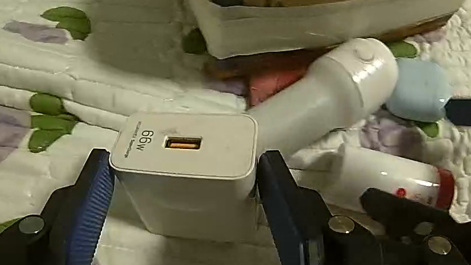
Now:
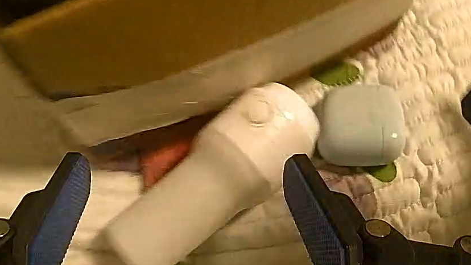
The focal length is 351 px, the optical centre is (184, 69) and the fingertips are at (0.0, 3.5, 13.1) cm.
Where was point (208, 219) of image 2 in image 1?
[320, 127]
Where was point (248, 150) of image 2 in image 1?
[356, 79]
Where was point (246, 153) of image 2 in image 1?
[355, 80]
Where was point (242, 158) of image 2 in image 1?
[351, 84]
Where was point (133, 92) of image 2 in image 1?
[282, 13]
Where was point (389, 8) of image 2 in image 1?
[447, 4]
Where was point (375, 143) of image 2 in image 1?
[428, 104]
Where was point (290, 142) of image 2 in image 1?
[381, 83]
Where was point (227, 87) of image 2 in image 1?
[340, 29]
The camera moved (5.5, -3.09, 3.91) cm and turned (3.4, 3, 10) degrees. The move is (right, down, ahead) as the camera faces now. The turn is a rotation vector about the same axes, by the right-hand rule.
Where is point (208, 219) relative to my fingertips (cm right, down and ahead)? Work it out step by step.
In image 1: (320, 127)
Lens distortion: too large to triangulate
Depth by eye ≈ 13.1 cm
Right of the camera ≈ 0.9 cm
Down from the camera ≈ 6.0 cm
Offset = (right, down, depth) − fingertips = (0.9, 6.0, 13.1) − (0.0, 3.5, 13.1) = (0.9, 2.5, 0.0) cm
Would the fingertips close on that exact spot? no
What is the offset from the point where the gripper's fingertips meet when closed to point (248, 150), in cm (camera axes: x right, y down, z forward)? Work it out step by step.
In image 1: (356, 79)
Lens distortion: too large to triangulate
Depth by eye ≈ 13.1 cm
Right of the camera ≈ 2.4 cm
Down from the camera ≈ 3.2 cm
Offset = (right, down, depth) − fingertips = (2.4, 3.2, 13.1) − (0.0, 3.5, 13.1) = (2.4, -0.3, 0.0) cm
Would the fingertips close on that exact spot? maybe
